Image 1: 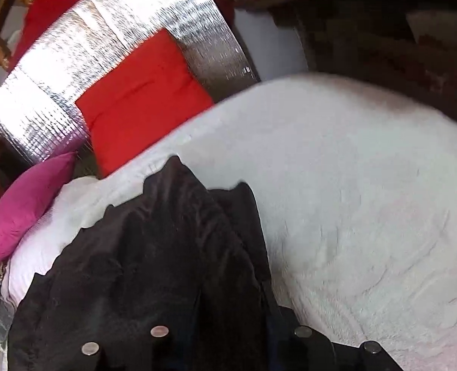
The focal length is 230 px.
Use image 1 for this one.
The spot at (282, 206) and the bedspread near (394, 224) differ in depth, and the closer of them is the bedspread near (394, 224).
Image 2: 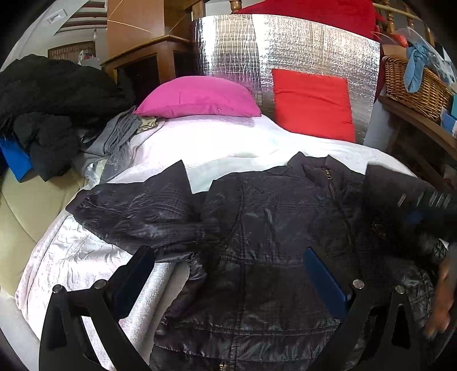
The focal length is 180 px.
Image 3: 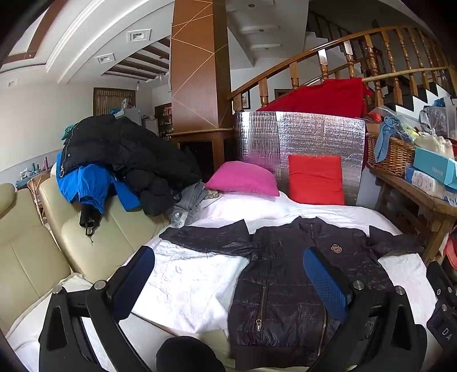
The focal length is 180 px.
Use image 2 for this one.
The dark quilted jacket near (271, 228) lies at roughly 24.0 cm from the camera.
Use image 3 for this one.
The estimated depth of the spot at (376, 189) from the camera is 105.2 cm.
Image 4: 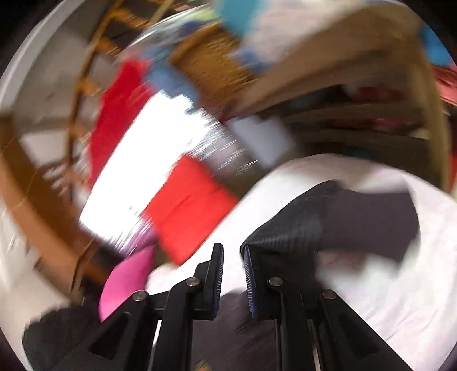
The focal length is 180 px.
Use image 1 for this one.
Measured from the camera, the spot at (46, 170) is 56.3 cm away.
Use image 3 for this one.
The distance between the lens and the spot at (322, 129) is 107.1 cm.
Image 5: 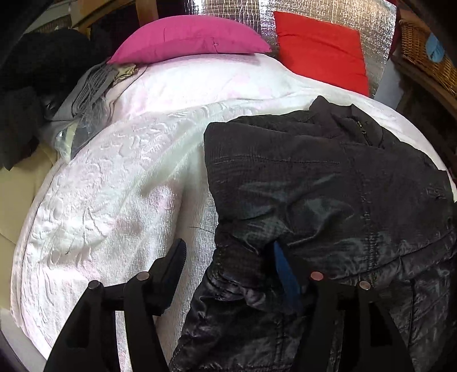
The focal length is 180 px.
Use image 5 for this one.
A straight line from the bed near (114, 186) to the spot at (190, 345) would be 21.9 cm long.
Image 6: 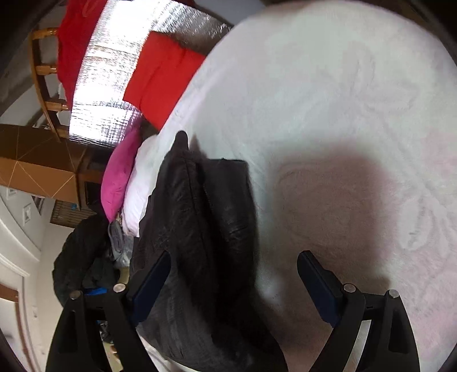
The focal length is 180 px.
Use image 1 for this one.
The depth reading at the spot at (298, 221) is 20.5 cm.
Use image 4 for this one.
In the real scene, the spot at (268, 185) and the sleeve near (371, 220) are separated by 41.3 cm, point to point.
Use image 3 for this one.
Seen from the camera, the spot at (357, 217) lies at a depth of 78.1 cm.
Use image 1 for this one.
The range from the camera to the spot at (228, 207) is 19.9 cm.
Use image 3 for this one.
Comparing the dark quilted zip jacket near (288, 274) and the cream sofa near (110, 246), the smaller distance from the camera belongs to the dark quilted zip jacket.
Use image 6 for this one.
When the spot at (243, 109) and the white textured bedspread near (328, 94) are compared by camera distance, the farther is the spot at (243, 109).
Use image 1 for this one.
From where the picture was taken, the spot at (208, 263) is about 15.0 cm away.
